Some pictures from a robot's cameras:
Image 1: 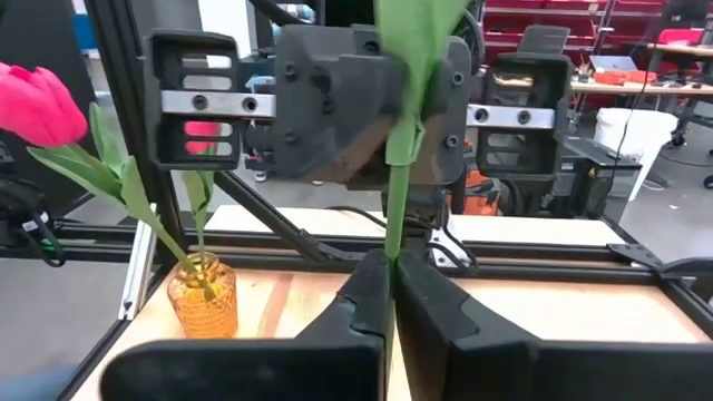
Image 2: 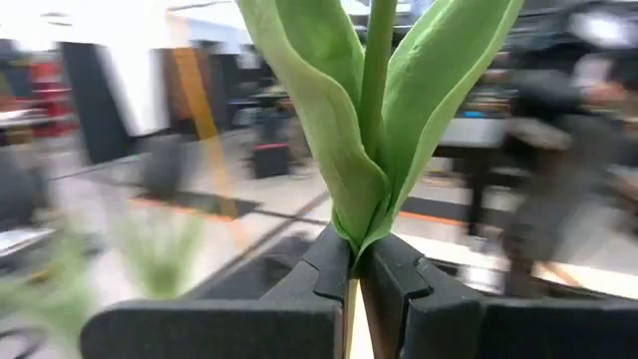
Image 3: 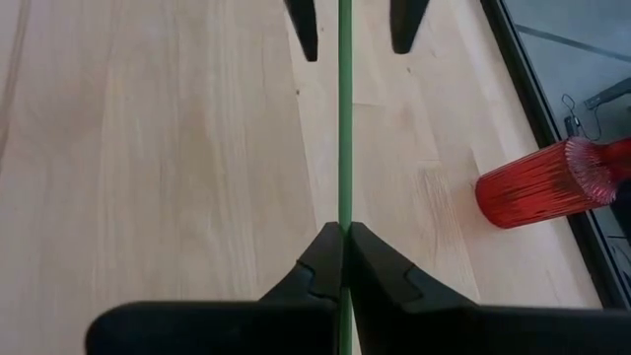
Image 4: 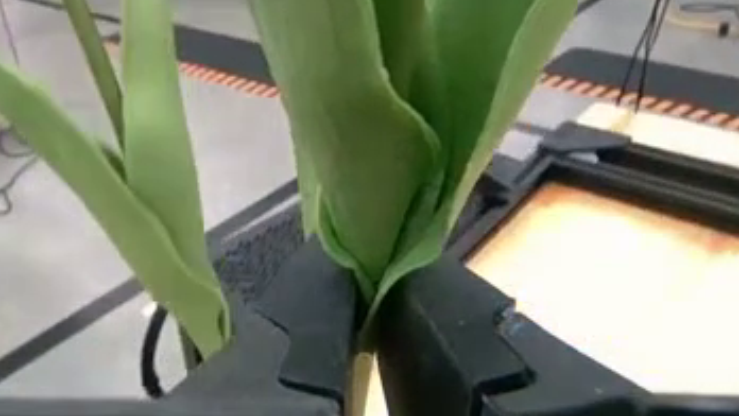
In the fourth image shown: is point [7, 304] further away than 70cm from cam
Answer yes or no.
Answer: yes
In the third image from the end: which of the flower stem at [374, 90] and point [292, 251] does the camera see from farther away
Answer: point [292, 251]
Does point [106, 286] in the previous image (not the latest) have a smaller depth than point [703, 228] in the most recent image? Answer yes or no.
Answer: yes
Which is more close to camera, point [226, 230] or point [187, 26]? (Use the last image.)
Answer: point [226, 230]
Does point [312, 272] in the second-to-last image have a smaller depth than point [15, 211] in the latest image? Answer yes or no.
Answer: yes
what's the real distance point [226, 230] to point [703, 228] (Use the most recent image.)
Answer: 170.5cm
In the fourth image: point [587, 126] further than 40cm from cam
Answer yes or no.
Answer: yes
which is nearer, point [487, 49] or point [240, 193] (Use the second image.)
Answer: point [487, 49]
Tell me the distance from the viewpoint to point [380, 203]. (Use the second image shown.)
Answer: 9.0cm
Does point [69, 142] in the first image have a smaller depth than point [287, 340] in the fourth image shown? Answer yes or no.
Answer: no
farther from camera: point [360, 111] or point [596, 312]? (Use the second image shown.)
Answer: point [360, 111]
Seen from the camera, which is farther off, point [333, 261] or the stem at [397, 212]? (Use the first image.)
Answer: point [333, 261]
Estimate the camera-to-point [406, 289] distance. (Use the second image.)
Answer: 6.2cm
